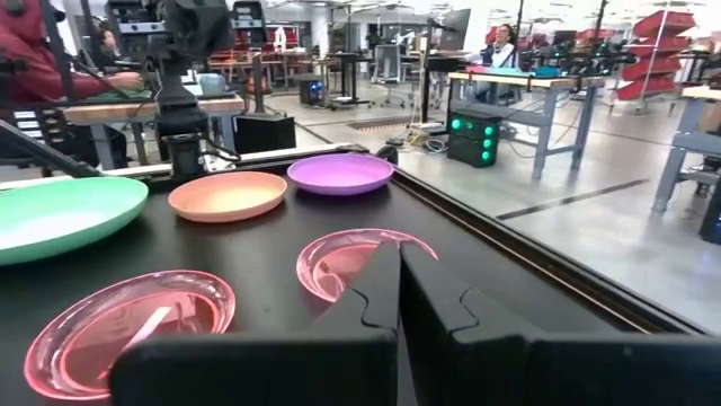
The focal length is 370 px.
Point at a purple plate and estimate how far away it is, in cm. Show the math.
Pixel: (339, 174)
Edges: (287, 174), (391, 174)
Size in the image = 391 - 287 = 104 px
Actual size ≈ 18.9 cm
Distance = focal length · actual size / size in the image = 370 · 18.9 / 104 = 67.2 cm
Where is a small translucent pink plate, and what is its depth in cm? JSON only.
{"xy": [171, 302], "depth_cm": 36.2}
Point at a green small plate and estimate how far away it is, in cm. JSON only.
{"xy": [61, 214], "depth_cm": 54.6}
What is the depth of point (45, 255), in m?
0.43
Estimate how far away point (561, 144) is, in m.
3.35
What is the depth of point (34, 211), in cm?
53.9
